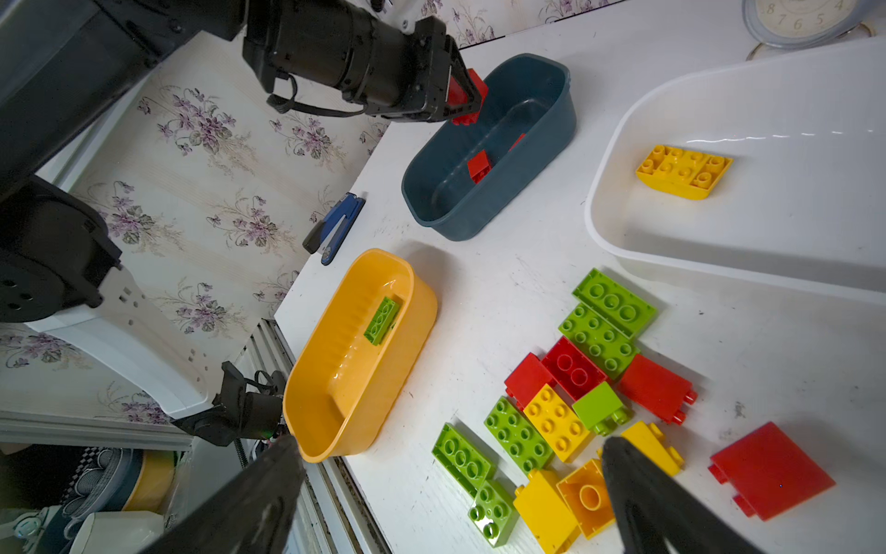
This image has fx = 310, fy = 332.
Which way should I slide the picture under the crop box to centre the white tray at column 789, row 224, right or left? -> left
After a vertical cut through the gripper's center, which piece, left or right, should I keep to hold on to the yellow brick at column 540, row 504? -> right
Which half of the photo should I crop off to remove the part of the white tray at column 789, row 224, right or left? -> right
